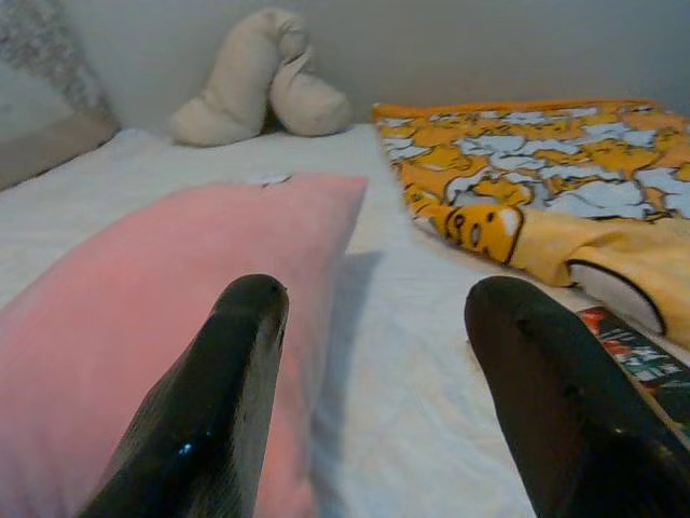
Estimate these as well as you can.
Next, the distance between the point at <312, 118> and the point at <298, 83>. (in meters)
Approx. 0.097 meters.
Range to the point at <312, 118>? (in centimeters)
Approx. 110.5 centimeters.
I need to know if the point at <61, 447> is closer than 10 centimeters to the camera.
Nope.
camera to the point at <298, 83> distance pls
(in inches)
Approx. 43.7 inches.
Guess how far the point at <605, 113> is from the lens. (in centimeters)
Approx. 112.0 centimeters.
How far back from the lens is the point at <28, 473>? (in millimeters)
Approx. 198 millimeters.
